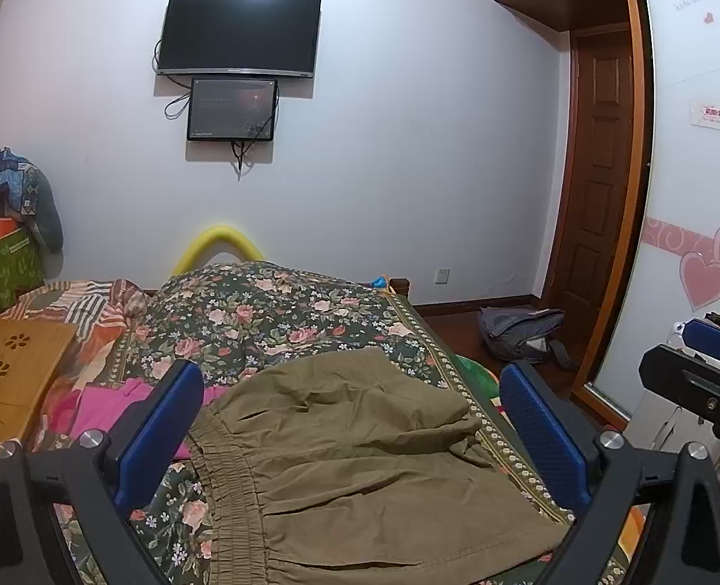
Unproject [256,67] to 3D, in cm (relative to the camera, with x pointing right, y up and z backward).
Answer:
(-45.2, 97.9, -129.1)

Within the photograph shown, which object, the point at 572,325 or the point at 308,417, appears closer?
the point at 308,417

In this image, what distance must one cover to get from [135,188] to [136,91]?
46.8 centimetres

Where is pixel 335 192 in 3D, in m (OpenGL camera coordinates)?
(-0.120, 0.490, -1.712)

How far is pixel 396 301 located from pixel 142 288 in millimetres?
1339

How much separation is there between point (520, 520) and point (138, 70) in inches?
75.73

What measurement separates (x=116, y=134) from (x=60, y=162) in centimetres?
33.5

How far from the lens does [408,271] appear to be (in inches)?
79.68

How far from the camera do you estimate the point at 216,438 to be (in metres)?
0.402

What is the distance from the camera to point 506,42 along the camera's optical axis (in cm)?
166.8

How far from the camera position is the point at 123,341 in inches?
26.95

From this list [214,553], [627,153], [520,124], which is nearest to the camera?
[214,553]

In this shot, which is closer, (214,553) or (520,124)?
(214,553)

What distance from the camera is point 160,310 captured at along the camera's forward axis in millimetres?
782

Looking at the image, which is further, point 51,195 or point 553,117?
point 553,117

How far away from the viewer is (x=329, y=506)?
0.312 metres

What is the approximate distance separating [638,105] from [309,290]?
1367 millimetres

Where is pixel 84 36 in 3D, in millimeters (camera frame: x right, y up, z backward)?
(-1323, 1180, -970)

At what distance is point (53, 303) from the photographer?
0.808 metres

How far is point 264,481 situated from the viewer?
341 millimetres

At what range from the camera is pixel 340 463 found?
0.378 meters

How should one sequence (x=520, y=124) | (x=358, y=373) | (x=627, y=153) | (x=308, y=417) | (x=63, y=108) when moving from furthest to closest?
(x=520, y=124), (x=627, y=153), (x=63, y=108), (x=358, y=373), (x=308, y=417)

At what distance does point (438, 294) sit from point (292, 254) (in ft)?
3.068
